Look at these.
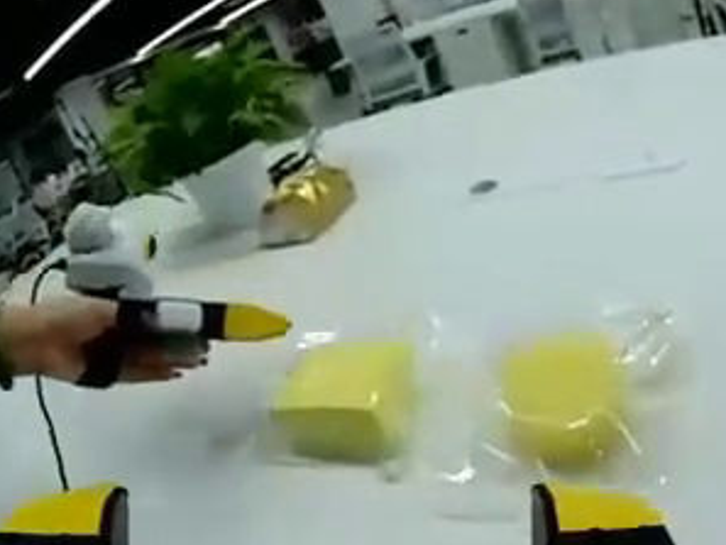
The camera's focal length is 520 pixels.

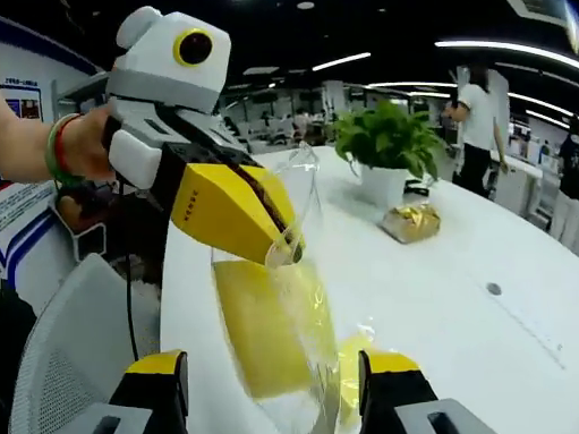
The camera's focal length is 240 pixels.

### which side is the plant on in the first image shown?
Left

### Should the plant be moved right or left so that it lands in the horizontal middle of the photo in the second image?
Left

